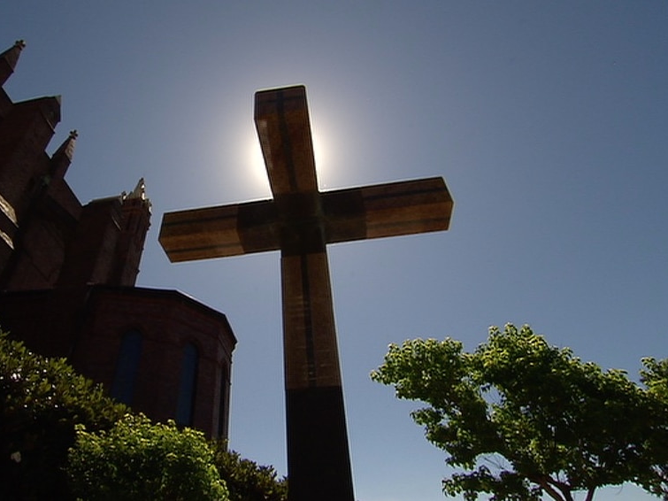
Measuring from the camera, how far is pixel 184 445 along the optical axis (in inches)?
244

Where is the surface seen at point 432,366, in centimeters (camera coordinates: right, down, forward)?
(270, 319, 1254)

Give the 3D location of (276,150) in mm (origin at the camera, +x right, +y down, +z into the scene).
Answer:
(-565, -985, 4409)

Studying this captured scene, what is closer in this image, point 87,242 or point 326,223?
point 326,223

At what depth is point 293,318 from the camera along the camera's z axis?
4031 mm

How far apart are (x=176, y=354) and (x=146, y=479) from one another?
43.5 ft

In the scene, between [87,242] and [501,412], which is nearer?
[501,412]

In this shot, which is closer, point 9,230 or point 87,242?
point 9,230

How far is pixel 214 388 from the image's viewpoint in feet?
64.4

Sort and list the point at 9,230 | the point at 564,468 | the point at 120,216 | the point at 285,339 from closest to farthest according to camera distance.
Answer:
the point at 285,339, the point at 564,468, the point at 9,230, the point at 120,216

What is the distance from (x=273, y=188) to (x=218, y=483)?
174 inches

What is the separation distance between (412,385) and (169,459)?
7.88m

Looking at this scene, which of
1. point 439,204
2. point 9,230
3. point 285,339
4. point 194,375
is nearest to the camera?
point 285,339

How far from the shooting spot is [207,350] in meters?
19.7

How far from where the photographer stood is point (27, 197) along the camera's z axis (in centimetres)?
2188

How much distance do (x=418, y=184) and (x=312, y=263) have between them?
1447 millimetres

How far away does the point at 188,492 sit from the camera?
19.2 feet

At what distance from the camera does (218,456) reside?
11157 millimetres

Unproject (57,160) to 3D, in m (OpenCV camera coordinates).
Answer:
(-15.34, -4.98, 24.61)

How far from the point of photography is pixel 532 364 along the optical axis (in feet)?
38.1

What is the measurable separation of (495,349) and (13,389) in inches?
440

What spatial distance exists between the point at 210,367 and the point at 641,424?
1537 centimetres

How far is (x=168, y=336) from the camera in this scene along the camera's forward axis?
1847cm
